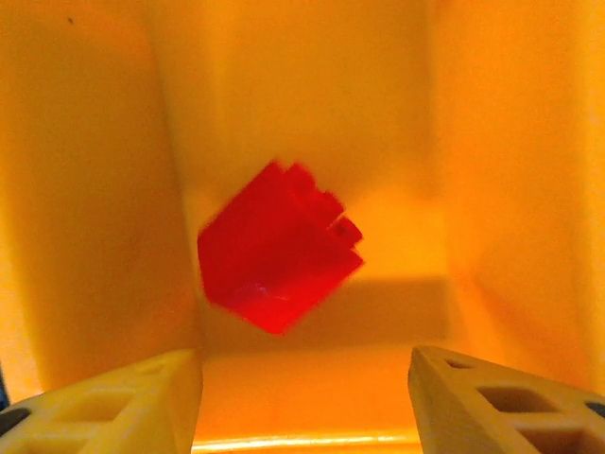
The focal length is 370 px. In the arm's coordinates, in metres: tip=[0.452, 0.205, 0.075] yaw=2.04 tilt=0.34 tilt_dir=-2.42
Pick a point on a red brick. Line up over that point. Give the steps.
Red brick: at (279, 248)
Where the gripper would land: (315, 298)
Offset right in the picture ≈ -0.009 m
Offset up in the picture ≈ 0.026 m
Picture right, in the arm's axes = (cos(yaw), sin(yaw)) = (cos(2.04), sin(2.04)) = (-0.452, 0.892)
Picture up, in the arm's axes = (-sin(yaw), cos(yaw)) = (-0.892, -0.452)
Move = offset right · picture right + offset up · picture up = -0.009 · (-0.452, 0.892) + 0.026 · (-0.892, -0.452) = (-0.019, -0.020) m
New position = tip + move = (0.452, 0.205) + (-0.019, -0.020) = (0.433, 0.185) m
Length of the move = √((-0.019)² + (-0.020)²) = 0.028 m
Lined up before the move (within 0.02 m)? 0.028 ≥ 0.02, so no
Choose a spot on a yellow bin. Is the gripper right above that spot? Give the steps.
Yellow bin: at (86, 189)
Where the gripper would land: (315, 298)
Offset right in the picture ≈ -0.057 m
Offset up in the picture ≈ 0.045 m
Picture right, in the arm's axes = (cos(yaw), sin(yaw)) = (cos(2.04), sin(2.04)) = (-0.452, 0.892)
Picture up, in the arm's axes = (-sin(yaw), cos(yaw)) = (-0.892, -0.452)
Move = offset right · picture right + offset up · picture up = -0.057 · (-0.452, 0.892) + 0.045 · (-0.892, -0.452) = (-0.014, -0.071) m
New position = tip + move = (0.452, 0.205) + (-0.014, -0.071) = (0.438, 0.134) m
Length of the move = √((-0.014)² + (-0.071)²) = 0.072 m
Lined up (within 0.02 m)? 0.072 ≥ 0.02, so no
